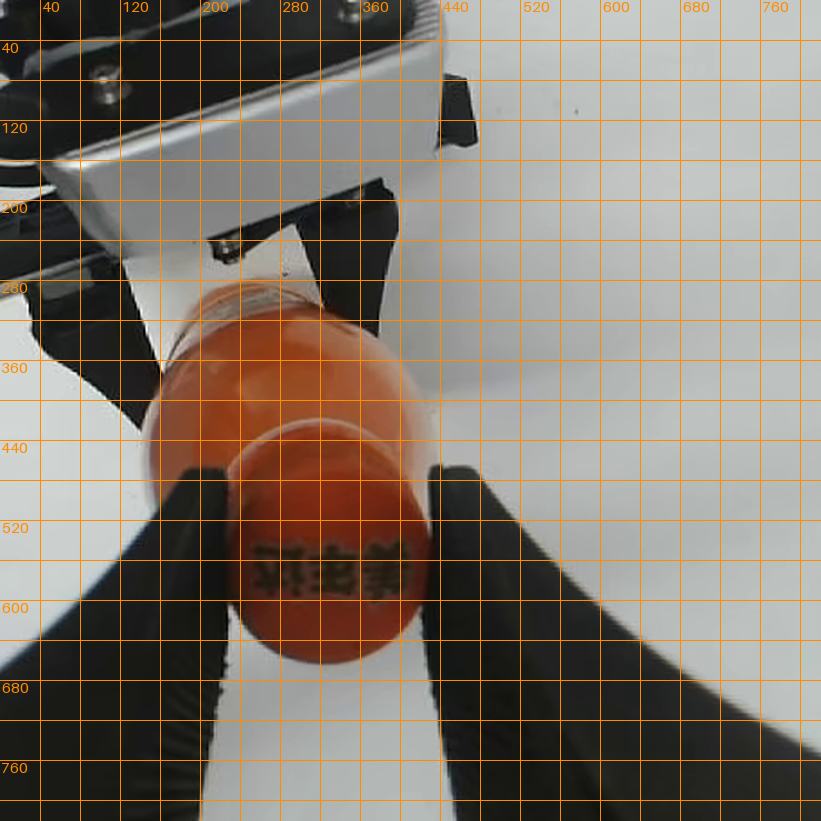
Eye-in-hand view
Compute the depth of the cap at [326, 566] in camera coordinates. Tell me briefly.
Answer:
It's about 11.9 cm away.
